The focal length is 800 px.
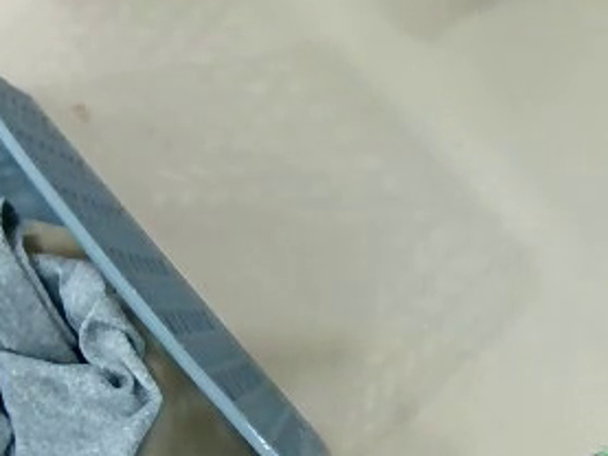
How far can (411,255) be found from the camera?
404 mm

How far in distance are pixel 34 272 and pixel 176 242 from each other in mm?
107

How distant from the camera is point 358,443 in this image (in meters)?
0.401

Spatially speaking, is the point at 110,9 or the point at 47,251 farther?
the point at 110,9

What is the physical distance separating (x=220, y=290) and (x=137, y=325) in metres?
0.110

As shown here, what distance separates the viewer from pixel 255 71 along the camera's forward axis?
42.0 cm

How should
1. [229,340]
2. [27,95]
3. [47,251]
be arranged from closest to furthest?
[47,251]
[229,340]
[27,95]

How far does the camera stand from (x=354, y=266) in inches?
16.02

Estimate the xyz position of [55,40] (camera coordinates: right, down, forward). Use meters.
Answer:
(-0.144, -0.107, 0.436)

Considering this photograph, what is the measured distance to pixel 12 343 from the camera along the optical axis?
0.323m

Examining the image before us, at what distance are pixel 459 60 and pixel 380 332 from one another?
0.484 ft

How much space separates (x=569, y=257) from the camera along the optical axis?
39.3cm

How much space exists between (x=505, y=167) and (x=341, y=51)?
0.348 ft

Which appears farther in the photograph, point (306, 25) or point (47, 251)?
point (306, 25)

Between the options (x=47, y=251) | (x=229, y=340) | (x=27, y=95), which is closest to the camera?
(x=47, y=251)

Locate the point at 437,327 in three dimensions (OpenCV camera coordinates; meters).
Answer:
(0.068, 0.051, 0.400)

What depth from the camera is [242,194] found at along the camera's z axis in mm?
416

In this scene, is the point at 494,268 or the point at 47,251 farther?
the point at 494,268

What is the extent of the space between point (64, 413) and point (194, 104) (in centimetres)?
19.1

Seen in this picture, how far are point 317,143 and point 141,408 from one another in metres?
0.179

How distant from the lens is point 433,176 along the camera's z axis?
1.327 ft

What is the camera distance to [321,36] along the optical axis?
0.417m

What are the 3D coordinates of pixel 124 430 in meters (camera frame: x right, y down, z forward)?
(-0.067, 0.076, 0.285)
